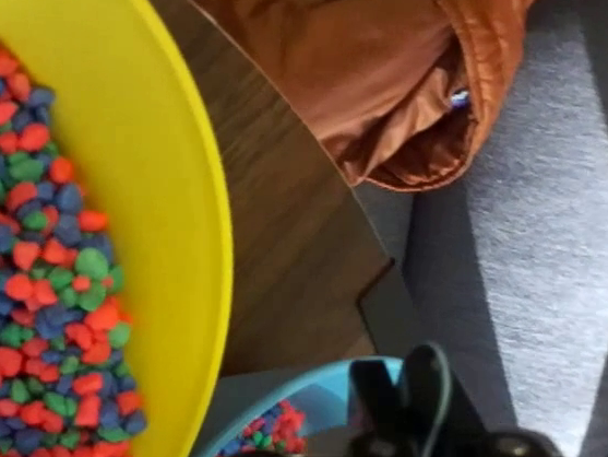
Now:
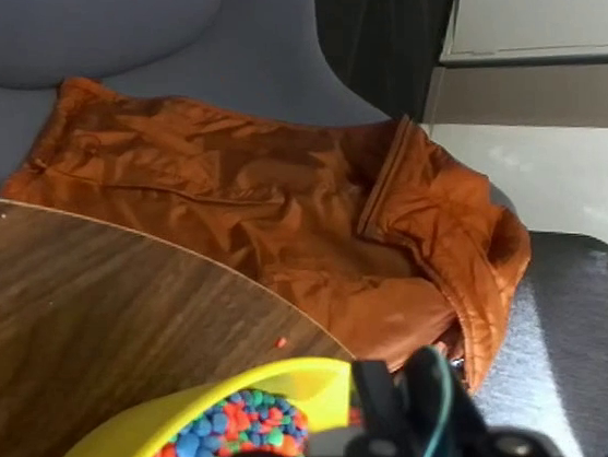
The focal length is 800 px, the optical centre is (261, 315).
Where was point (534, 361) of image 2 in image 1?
[585, 113]
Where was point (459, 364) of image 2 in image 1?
[462, 95]
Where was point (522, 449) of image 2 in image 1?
on the gripper
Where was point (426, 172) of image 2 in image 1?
out of view
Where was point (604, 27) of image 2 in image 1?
out of view
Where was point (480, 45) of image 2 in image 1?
out of view
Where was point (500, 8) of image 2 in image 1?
out of view
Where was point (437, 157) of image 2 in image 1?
out of view
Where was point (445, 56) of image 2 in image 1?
out of view
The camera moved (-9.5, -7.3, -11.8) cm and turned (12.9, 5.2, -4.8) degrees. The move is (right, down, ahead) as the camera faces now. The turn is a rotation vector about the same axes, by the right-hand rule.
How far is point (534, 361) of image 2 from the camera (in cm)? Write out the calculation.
Match in image 1: (585, 113)
Lens distortion: small
Corrected for the turn = (585, 113) rotated by (-12.9, -5.2, 4.8) degrees = (503, 324)
Parallax in y = 324 - 361 = -37 px
Pixels from centre = 324 - 315 = 9 px
Depth = (focal length * move down - pixels from centre * move ahead) / parallax = (800 * (-7.3) - 9 * (-11.8)) / (-37) = (-5840 - (-106.2)) / (-37) = -5733.8 / (-37) = 155.0 cm
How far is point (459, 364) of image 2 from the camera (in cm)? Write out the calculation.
Match in image 1: (462, 95)
Lens distortion: small
Corrected for the turn = (462, 95) rotated by (-12.9, -5.2, 4.8) degrees = (390, 296)
Parallax in x = 390 - 459 = -69 px
Pixels from centre = 390 - 261 = 129 px
Depth = (focal length * move right - pixels from centre * move ahead) / parallax = (800 * (-9.5) - 129 * (-11.8)) / (-69) = (-7600 - (-1522.2)) / (-69) = -6077.8 / (-69) = 88.1 cm
